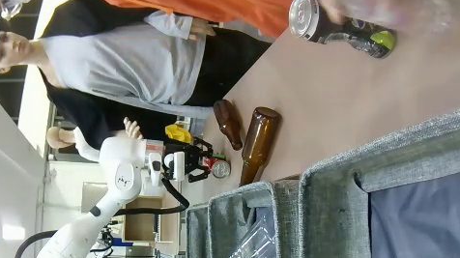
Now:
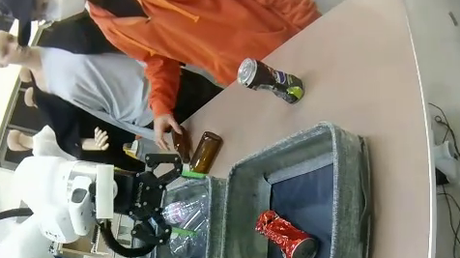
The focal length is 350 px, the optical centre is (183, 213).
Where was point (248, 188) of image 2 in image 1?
[333, 201]
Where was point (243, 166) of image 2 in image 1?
[322, 171]
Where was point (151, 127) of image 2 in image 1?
[190, 104]
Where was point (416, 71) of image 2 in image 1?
out of view
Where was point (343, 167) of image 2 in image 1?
out of view
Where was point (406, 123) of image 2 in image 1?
out of view
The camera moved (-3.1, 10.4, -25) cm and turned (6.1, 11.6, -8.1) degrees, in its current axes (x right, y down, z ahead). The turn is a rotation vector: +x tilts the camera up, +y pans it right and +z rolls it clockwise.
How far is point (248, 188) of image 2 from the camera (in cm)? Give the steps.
Match in image 1: (333, 201)
Lens distortion: too large to triangulate
Depth by eye: about 71.0 cm
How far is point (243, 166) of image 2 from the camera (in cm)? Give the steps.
Match in image 1: (322, 171)
Lens distortion: too large to triangulate
Depth by eye: about 67.8 cm
